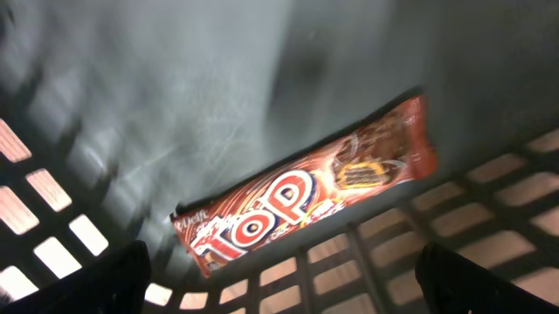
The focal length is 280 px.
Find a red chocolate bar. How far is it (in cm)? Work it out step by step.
Location: (379, 156)
Opposite edges: (183, 244), (424, 134)
Apparent span = sqrt((424 - 183)**2 + (244 - 134)**2) = 265 px
Physical span ~ 16.7 cm
Distance from the camera = focal length * physical span / apparent span = 280 * 16.7 / 265 = 17.6 cm
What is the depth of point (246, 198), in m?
0.174
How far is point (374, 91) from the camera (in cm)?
16.9
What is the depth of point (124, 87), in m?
0.172
